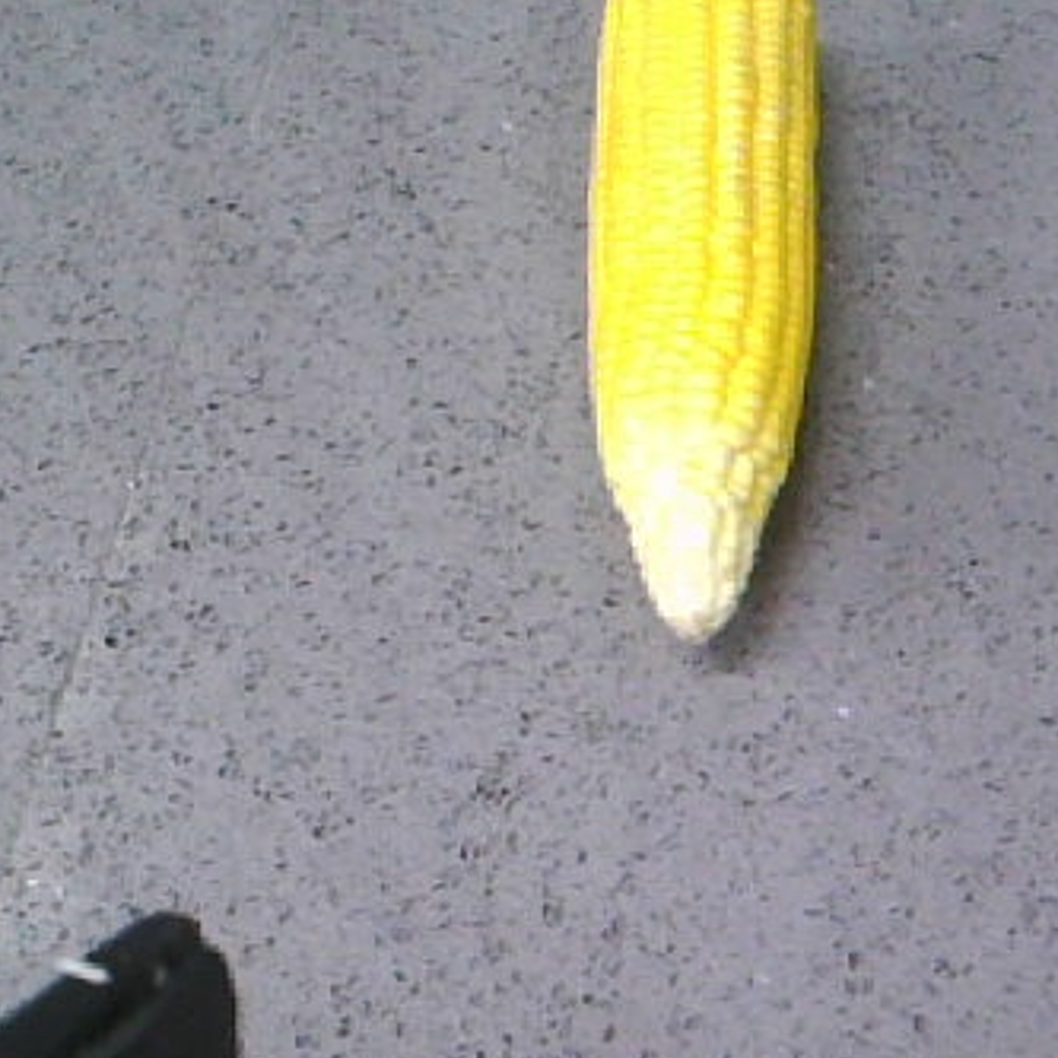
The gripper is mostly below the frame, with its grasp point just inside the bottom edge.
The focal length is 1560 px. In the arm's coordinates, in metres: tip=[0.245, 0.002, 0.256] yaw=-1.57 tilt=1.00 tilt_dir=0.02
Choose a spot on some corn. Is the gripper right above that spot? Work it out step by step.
Corn: at (703, 265)
Where the gripper would land: below the image
Gap right in the image ≈ -0.009 m
Gap up in the image ≈ 0.187 m
Image right, in the arm's axes = (cos(yaw), sin(yaw)) = (cos(-1.57), sin(-1.57)) = (0.001, -1.000)
Image up, in the arm's axes = (-sin(yaw), cos(yaw)) = (1.000, 0.001)
Move = gap right × image right + gap up × image up = -0.009 × (0.001, -1.000) + 0.187 × (1.000, 0.001) = (0.187, 0.009) m
Goal = tip + move = (0.245, 0.002) + (0.187, 0.009) = (0.432, 0.011) m
Length of the move = √(0.187² + 0.009²) = 0.187 m
Lined up (within 0.02 m)? 0.187 ≥ 0.02, so no
